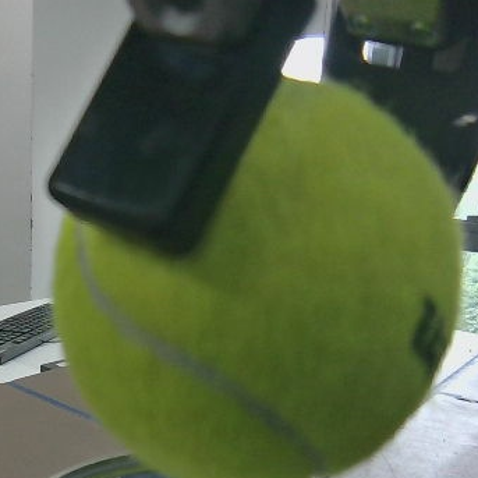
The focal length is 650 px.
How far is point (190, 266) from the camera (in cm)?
14.0
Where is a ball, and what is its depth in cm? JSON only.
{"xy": [257, 360], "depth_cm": 14.1}
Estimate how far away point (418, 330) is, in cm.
14.4
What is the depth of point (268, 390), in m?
0.14
